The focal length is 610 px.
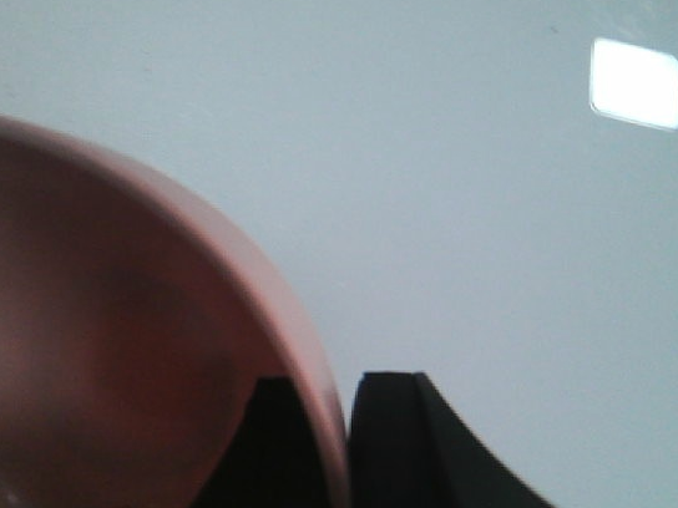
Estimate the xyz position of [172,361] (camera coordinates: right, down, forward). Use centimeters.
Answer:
(-4.1, 2.7, 15.2)

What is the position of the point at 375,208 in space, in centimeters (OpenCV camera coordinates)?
(2.4, -3.0, 40.0)

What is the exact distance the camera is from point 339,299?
37.0 cm

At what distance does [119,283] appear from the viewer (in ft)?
0.480

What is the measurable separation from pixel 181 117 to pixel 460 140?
191 millimetres

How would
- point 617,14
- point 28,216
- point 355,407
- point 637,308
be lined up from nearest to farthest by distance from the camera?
1. point 355,407
2. point 28,216
3. point 637,308
4. point 617,14

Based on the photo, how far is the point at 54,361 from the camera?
0.497ft

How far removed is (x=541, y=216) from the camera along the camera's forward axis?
1.370ft

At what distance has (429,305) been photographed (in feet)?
1.241

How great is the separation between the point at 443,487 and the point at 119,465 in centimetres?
10.4

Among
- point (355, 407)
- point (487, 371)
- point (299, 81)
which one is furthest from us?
point (299, 81)

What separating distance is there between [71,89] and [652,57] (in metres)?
0.434

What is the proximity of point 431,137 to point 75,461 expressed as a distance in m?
0.334

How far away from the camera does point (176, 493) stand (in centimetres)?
15.1

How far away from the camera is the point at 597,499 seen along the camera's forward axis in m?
0.347

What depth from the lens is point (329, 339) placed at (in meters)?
0.359

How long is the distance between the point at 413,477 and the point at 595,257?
36.6 cm

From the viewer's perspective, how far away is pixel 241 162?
39.7cm

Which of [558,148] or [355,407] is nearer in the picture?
[355,407]

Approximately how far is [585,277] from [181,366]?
0.322 meters

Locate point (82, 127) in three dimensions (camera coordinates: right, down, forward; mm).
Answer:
(-162, -80, 389)

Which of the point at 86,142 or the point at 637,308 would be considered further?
the point at 637,308

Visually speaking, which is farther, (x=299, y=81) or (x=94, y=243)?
(x=299, y=81)
